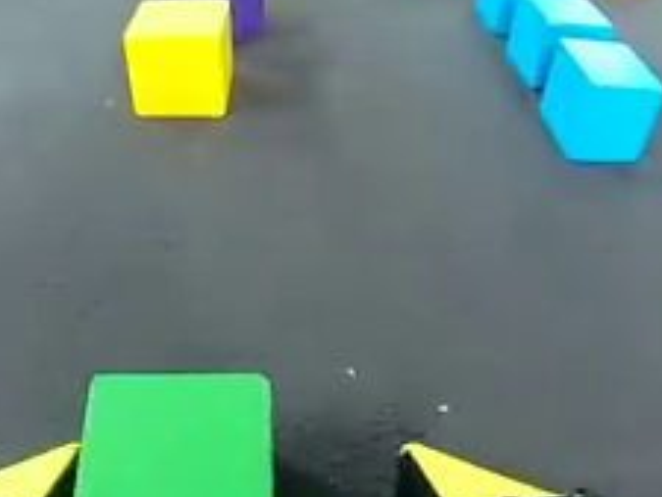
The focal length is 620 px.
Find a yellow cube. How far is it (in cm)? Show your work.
Pixel: (178, 39)
Opposite edges: (127, 57), (230, 57)
Size in pixels = 230 - 127 = 103 px
Physical size ≈ 3.2 cm
Distance from the camera = focal length × physical size / size in pixels = 620 × 3.2 / 103 = 19.3 cm
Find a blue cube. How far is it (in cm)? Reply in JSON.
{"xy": [604, 98], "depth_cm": 16.9}
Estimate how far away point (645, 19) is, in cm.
27.1
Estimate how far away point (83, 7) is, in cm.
26.9
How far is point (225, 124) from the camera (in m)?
0.199
